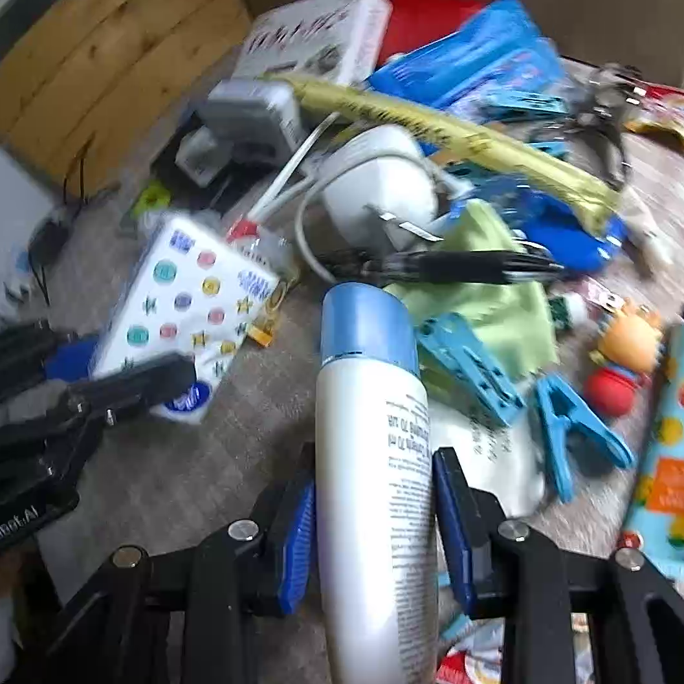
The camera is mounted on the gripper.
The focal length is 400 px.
Looking through the camera, the light-blue clothespin at <447, 339> is about 152 mm away.
The real-world length of the light-blue clothespin at <447, 339> comes to approximately 51 mm.
